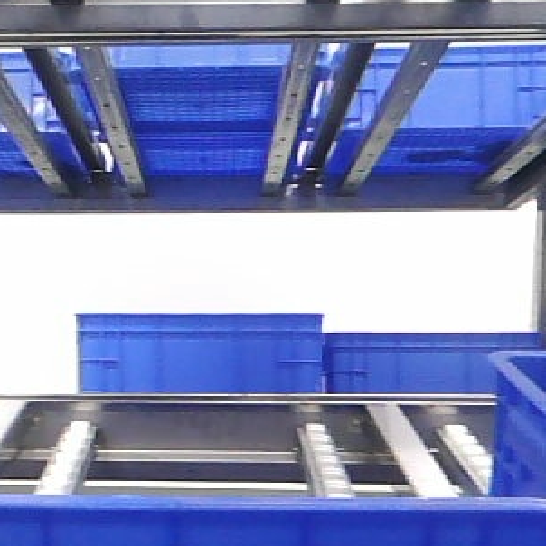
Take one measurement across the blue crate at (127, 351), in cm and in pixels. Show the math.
True size ≈ 36.2 cm
Edges: (80, 352), (320, 354)
Size in the image = √((320 - 80)² + (354 - 352)²) = 240 px
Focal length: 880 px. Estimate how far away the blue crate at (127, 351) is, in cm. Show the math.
Distance = focal length · true size / size in the image = 880 · 36.2 / 240 = 132.7 cm
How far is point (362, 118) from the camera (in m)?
1.411
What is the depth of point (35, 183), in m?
1.792
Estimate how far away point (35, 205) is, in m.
1.794
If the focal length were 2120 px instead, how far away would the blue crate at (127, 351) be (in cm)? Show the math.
Distance = focal length · true size / size in the image = 2120 · 36.2 / 240 = 319.8 cm
